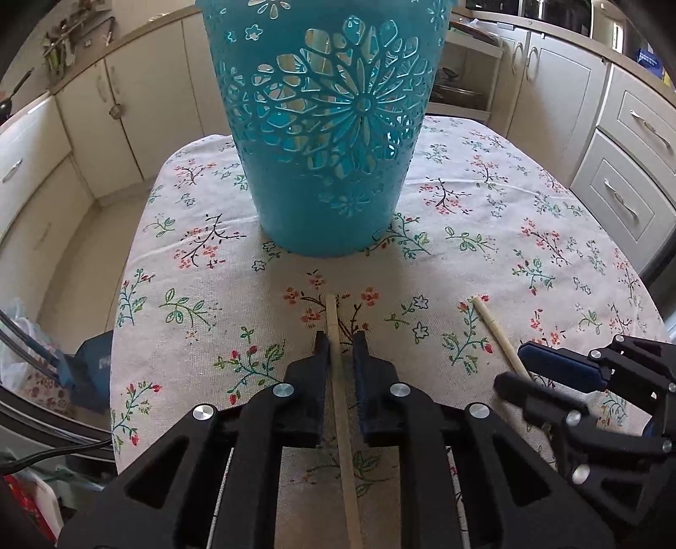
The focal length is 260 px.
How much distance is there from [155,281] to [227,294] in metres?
0.060

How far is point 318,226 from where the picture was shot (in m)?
0.141

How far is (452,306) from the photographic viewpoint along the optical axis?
0.142 m

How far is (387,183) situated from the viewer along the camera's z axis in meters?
0.129

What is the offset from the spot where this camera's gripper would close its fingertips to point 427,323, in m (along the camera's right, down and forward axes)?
(0.050, -0.008, 0.005)

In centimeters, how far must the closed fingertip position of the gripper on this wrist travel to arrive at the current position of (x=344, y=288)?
3.3

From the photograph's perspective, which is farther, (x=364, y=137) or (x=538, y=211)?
(x=538, y=211)

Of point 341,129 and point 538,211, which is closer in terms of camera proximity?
point 341,129

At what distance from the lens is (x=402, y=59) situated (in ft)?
0.230

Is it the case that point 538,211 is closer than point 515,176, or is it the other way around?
point 538,211

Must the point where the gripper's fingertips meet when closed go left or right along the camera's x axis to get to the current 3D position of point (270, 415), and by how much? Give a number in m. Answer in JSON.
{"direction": "left", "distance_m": 0.019}

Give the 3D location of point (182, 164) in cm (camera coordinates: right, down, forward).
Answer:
(-17.5, -12.5, 24.0)

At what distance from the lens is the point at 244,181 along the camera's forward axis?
214 mm

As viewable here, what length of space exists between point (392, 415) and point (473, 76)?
3.848 ft

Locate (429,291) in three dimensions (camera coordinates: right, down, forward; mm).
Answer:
(56, 10, 149)

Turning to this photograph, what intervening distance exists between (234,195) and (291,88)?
144 mm

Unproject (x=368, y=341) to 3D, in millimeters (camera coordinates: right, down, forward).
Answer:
(16, 34, 130)

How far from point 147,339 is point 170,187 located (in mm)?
165

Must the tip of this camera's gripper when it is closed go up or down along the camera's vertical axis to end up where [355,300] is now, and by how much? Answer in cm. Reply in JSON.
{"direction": "up", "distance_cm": 2.0}

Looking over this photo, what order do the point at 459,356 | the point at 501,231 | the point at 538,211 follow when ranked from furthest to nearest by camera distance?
the point at 538,211 > the point at 501,231 > the point at 459,356

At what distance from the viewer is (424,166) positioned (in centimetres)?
23.8

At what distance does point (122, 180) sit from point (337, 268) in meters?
1.321

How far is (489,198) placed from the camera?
8.25 inches

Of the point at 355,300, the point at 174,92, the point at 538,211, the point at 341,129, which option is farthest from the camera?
the point at 174,92

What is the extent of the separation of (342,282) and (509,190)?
213 millimetres

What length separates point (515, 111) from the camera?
1.979ft

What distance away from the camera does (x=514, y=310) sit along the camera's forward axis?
138 mm
